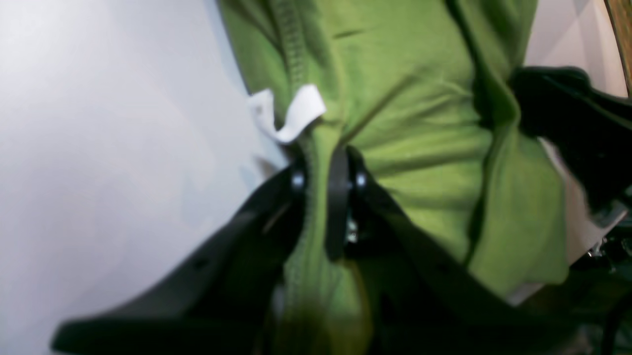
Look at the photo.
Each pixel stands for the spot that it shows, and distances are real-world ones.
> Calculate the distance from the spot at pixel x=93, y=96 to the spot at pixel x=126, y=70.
Roughly 1.3 centimetres in a straight line.
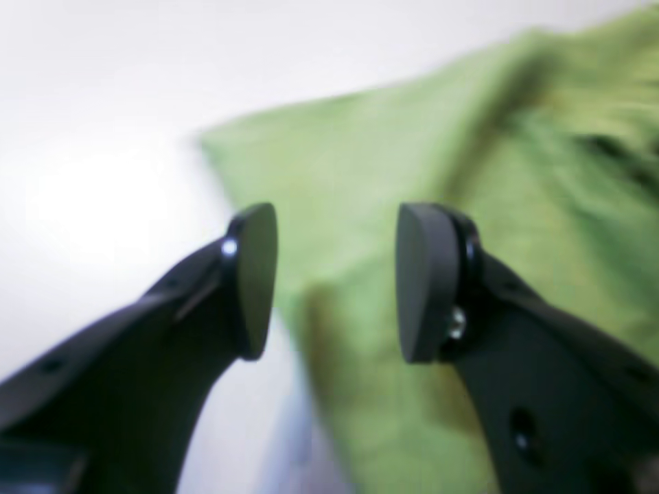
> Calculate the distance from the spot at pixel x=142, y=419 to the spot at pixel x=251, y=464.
Roughly 10.2 centimetres in a straight line.
